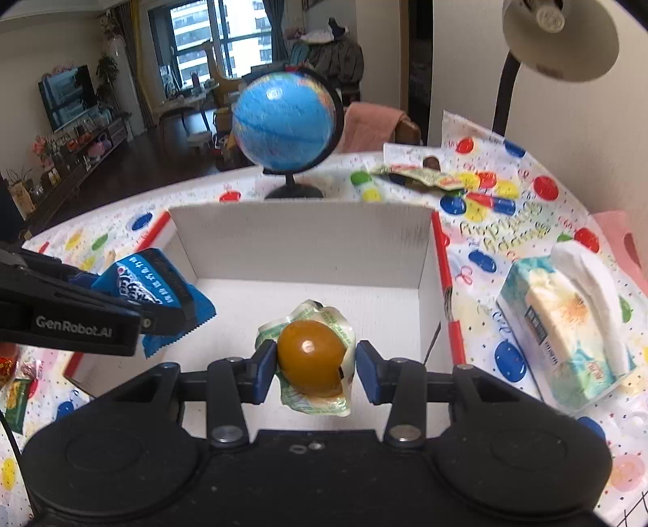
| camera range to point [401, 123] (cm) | 70 |
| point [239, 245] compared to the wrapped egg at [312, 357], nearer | wrapped egg at [312, 357] |
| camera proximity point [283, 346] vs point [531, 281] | point [283, 346] |
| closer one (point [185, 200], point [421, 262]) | point [421, 262] |
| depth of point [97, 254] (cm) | 44 |
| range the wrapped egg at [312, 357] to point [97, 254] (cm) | 51 |
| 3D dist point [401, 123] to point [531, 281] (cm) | 62 |
